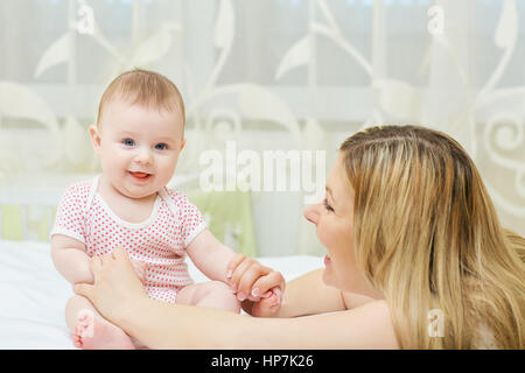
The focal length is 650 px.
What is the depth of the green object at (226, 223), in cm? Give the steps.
Opposite edges: (188, 199), (250, 199)
True size: about 20.8 cm
Size in the image = 250 - 188 = 62 px
Depth = focal length * true size / size in the image = 650 * 20.8 / 62 = 218.1 cm
